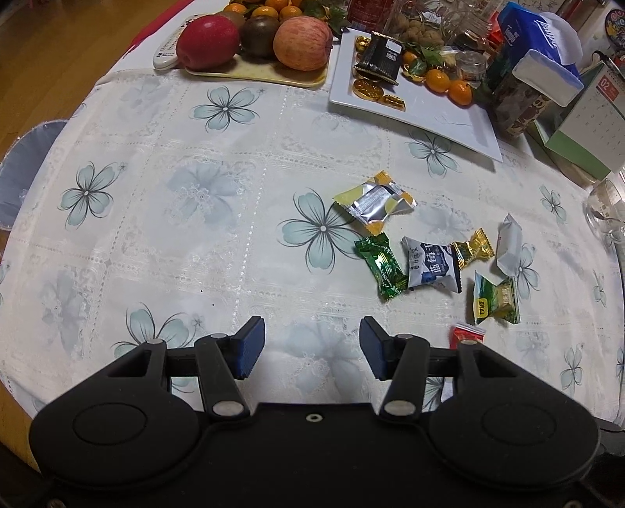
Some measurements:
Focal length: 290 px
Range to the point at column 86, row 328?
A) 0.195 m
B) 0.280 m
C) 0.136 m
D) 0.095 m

A

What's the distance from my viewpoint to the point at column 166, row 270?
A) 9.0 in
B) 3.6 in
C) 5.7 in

A

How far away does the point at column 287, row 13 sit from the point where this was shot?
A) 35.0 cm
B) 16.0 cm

A

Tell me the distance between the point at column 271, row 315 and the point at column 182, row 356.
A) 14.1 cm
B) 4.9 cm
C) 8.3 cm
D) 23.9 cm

A

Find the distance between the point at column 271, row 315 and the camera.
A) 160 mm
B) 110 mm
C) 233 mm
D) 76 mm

C

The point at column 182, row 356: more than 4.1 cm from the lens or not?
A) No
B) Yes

B

